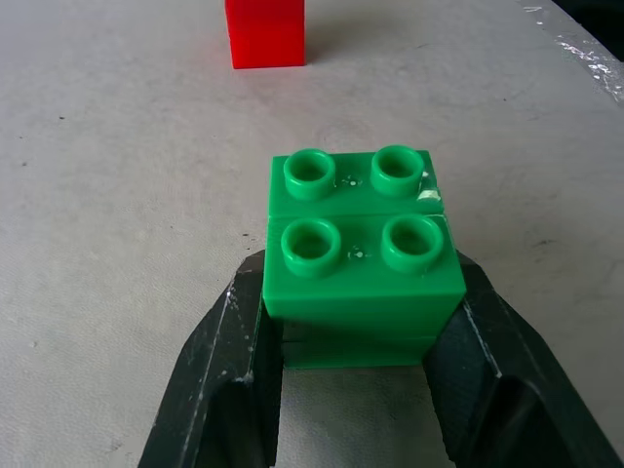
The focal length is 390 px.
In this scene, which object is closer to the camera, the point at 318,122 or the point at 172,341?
the point at 172,341

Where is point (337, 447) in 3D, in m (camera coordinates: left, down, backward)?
(-0.005, 0.044, -0.079)

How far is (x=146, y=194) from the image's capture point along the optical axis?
126mm

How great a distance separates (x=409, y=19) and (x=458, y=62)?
0.044 metres

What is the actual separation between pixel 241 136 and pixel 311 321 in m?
0.094

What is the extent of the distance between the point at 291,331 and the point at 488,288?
0.038 metres

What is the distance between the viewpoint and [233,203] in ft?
0.406

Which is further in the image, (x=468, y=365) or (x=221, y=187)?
(x=221, y=187)

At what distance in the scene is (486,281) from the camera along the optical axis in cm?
7.4

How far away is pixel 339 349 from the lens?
0.272 feet

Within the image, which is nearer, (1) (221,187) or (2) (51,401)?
(2) (51,401)

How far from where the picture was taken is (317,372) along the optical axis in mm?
86

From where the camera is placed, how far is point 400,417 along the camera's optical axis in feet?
0.267

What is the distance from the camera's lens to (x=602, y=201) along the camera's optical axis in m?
0.125

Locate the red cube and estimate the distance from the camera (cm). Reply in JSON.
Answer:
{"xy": [264, 33], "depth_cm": 16.0}

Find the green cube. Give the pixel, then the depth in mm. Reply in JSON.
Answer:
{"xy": [356, 253], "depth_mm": 69}

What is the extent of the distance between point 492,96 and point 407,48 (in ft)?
0.161

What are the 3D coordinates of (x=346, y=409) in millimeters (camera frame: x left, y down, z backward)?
(-7, 38, -83)

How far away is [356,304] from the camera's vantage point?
6.7 centimetres
